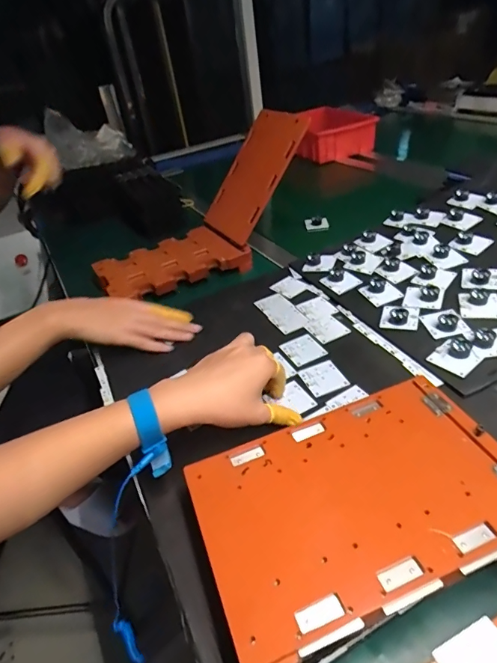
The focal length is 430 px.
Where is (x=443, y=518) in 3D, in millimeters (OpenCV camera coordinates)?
(141, 135, 313)

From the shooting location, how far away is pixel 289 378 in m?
0.505

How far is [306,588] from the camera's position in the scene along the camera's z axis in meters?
0.291

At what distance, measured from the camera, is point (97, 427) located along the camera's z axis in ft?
1.179

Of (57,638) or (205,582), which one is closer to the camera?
(205,582)

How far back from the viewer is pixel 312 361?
20.75 inches

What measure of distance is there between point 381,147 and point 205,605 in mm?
1699

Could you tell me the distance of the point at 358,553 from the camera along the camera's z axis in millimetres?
302

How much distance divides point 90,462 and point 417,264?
20.26 inches

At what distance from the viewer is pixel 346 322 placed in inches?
22.79

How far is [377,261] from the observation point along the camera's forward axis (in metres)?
0.659

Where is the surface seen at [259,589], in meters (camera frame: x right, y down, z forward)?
(0.007, 0.175, 0.293)

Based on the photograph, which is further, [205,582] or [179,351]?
[179,351]

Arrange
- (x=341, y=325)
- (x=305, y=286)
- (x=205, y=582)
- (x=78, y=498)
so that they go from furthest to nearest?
1. (x=78, y=498)
2. (x=305, y=286)
3. (x=341, y=325)
4. (x=205, y=582)

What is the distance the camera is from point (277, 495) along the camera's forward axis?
13.66 inches

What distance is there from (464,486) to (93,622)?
1.037 metres

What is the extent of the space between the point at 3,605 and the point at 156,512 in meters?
0.881

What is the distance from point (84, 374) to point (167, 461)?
52.8 cm

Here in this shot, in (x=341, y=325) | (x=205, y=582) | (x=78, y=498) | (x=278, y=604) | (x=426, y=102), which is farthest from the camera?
(x=426, y=102)

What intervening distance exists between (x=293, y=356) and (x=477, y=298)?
24.0cm

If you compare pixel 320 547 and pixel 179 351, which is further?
pixel 179 351

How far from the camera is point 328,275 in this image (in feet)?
2.136

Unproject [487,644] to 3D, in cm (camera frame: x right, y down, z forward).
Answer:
(14.8, 19.4, 26.7)
